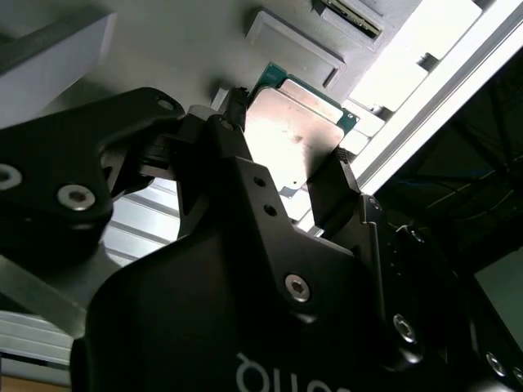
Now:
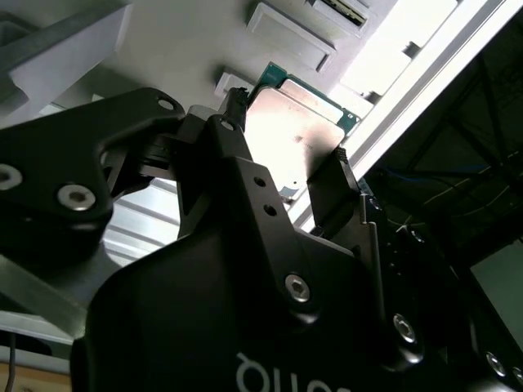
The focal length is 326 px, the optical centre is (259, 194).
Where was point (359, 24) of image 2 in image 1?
[374, 36]
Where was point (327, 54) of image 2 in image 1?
[335, 68]
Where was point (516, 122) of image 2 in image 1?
[522, 125]
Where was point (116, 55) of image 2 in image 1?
[100, 67]
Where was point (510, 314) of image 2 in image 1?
[515, 322]
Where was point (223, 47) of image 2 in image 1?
[219, 60]
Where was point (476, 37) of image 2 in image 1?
[501, 49]
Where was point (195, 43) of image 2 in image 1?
[188, 55]
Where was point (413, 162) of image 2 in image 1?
[415, 166]
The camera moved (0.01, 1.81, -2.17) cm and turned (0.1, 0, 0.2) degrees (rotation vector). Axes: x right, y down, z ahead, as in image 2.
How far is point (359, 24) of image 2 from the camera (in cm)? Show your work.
Same point in image 1: (374, 36)
Lens distortion: small
With the camera's turn undone = (374, 36) rotated by (-0.1, 0, -0.2) degrees = (373, 36)
Disparity in x = 373 - 359 = 14 px
Pixels from centre = 373 - 259 = 114 px
Depth = (focal length * move right - pixels from centre * move ahead) / disparity = (326 * 0.01 - 114 * (-2.17)) / 14 = (3.26 - (-247.38)) / 14 = 250.64 / 14 = 17.9 cm
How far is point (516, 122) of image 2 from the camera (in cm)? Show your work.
Same point in image 1: (522, 125)
Lens distortion: small
With the camera's turn undone = (522, 125) rotated by (-0.1, 0, -0.2) degrees = (522, 125)
Disparity in x = 522 - 516 = 6 px, too small to triangulate
Depth by eye: about 113.8 cm
